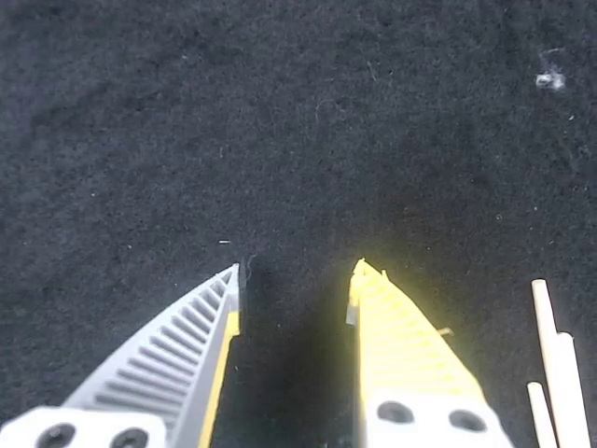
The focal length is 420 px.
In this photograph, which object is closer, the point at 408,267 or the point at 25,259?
the point at 25,259

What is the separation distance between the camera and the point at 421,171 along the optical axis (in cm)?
13.8

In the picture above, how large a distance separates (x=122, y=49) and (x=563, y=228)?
155 mm

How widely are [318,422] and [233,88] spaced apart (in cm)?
11.0

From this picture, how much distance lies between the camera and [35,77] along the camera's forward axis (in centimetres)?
11.4

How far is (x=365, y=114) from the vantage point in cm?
13.2

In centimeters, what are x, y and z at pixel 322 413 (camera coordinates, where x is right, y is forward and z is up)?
(1.1, 14.1, -6.4)

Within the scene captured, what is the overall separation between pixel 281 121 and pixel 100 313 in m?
0.077

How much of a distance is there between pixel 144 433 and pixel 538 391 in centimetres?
14.7

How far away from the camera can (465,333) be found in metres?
0.148

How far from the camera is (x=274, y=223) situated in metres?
0.131

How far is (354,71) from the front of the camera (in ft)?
0.426

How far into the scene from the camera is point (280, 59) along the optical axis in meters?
0.125

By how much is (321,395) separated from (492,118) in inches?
4.21

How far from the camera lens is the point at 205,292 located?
0.112 metres

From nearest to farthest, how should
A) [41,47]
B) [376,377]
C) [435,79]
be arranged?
1. [376,377]
2. [41,47]
3. [435,79]

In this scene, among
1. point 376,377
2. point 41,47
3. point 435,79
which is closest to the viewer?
point 376,377

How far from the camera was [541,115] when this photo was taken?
0.472ft

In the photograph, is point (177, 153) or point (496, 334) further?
point (496, 334)

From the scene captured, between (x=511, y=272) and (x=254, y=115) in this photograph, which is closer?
(x=254, y=115)

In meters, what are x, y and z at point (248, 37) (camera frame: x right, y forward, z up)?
(-0.011, 0.123, 0.052)

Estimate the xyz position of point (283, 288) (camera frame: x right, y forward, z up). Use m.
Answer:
(-0.002, 0.133, -0.022)

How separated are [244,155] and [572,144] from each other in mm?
114
